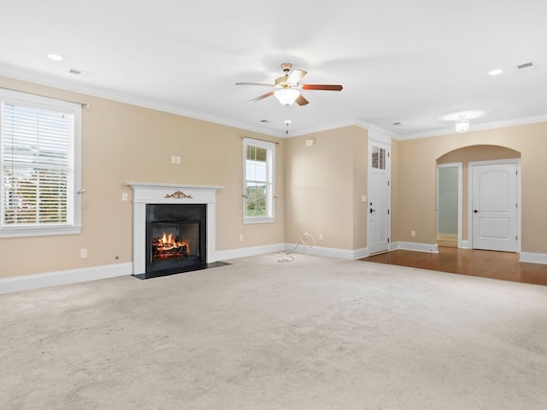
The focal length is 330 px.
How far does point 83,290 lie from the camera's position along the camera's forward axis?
4.11m

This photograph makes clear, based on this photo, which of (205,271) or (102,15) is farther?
(205,271)

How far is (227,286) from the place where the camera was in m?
4.35

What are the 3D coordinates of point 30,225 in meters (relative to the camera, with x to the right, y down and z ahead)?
(-3.08, 0.26, 4.14)

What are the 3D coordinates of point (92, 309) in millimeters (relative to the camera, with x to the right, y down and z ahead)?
(-1875, 1086, 3395)

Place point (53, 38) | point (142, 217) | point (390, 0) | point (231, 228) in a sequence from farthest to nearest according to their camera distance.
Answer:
point (231, 228) → point (142, 217) → point (53, 38) → point (390, 0)

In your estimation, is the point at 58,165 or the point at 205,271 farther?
the point at 205,271

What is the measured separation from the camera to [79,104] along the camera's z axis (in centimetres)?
457

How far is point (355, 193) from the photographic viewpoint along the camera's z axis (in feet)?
21.4

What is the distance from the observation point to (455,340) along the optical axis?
2.69 metres

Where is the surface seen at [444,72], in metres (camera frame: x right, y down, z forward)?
(2.10, -1.64, 4.09)

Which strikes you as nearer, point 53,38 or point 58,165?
point 53,38

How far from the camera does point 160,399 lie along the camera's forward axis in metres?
1.85

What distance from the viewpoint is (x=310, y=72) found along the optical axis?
13.4 ft

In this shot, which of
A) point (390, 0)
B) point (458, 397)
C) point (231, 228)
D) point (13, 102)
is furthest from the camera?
point (231, 228)

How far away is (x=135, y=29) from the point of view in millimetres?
3104

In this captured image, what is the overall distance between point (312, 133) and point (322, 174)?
94 cm

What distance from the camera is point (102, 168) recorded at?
4775mm

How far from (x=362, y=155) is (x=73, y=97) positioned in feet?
16.7

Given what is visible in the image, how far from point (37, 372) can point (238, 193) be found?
188 inches

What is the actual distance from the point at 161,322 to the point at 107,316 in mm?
592

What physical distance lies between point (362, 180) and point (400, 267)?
1919 mm

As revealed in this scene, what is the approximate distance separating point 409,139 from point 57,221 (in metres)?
7.19
